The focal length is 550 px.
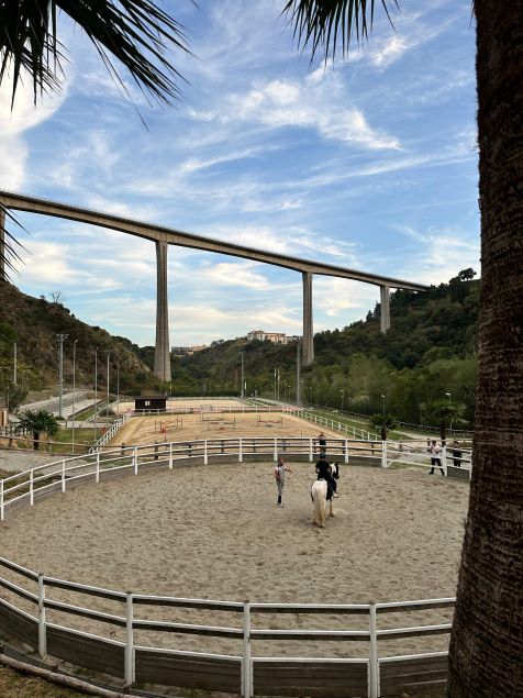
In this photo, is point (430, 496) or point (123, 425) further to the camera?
point (123, 425)

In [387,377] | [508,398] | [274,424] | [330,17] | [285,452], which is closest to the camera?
[508,398]

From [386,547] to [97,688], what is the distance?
7167 millimetres

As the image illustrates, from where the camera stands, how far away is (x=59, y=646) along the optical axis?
6109 millimetres

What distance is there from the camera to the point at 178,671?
559 cm

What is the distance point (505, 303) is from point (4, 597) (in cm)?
817

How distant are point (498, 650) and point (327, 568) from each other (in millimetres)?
7813

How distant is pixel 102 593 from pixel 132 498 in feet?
32.2

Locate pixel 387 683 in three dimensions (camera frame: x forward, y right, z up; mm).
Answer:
(5527, 1267, -3363)

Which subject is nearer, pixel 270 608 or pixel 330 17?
pixel 330 17

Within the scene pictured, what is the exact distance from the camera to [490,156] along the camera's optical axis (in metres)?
2.50

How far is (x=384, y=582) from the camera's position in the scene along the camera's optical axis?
912cm

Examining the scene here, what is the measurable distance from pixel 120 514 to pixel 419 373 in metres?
50.3

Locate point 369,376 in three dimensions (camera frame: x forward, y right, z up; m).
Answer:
(71.50, 14.09, -3.58)

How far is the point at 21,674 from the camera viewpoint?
550 cm

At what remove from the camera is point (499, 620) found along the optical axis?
95.2 inches

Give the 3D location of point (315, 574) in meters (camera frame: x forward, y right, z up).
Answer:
(9.48, 0.94, -3.89)

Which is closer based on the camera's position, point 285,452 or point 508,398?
point 508,398

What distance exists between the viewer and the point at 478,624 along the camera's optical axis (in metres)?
2.53

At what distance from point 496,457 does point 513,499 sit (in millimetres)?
195

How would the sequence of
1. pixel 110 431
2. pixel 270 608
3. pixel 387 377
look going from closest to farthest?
1. pixel 270 608
2. pixel 110 431
3. pixel 387 377

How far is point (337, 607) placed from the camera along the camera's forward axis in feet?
17.6

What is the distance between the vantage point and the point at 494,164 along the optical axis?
2.46 metres
